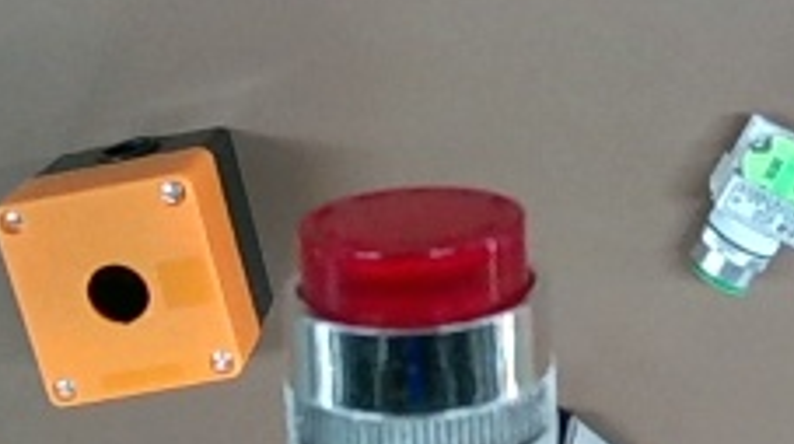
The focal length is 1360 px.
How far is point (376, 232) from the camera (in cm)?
13.2
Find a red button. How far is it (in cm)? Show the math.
Location: (417, 253)
Edge pixels: (303, 266), (527, 250)
Apparent size = √((527 − 303)² + (266 − 250)²) = 225 px
Actual size ≈ 2.2 cm
Depth = focal length × actual size / apparent size = 1360 × 2.2 / 225 = 13.3 cm
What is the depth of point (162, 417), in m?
0.55
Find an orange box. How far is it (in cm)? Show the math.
Location: (131, 242)
Edge pixels: (106, 150), (161, 388)
Apparent size = √((161 − 106)² + (388 − 150)²) = 244 px
Actual size ≈ 8.7 cm
Depth = focal length × actual size / apparent size = 1360 × 8.7 / 244 = 48.5 cm
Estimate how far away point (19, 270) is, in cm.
46.5
